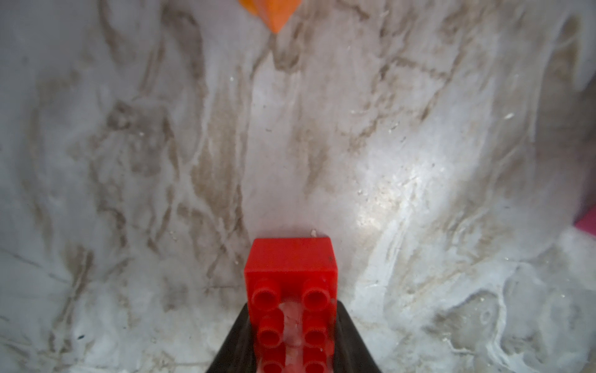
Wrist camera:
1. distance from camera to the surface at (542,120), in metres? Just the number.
0.069
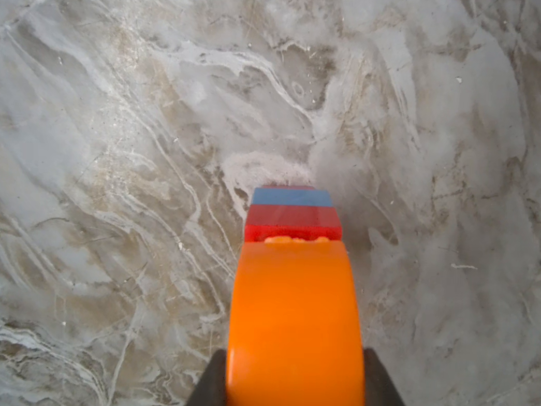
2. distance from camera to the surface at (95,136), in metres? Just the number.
0.204
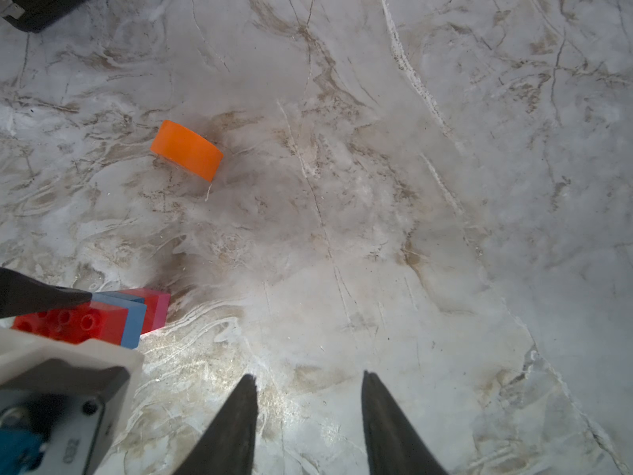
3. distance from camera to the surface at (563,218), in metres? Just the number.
0.258
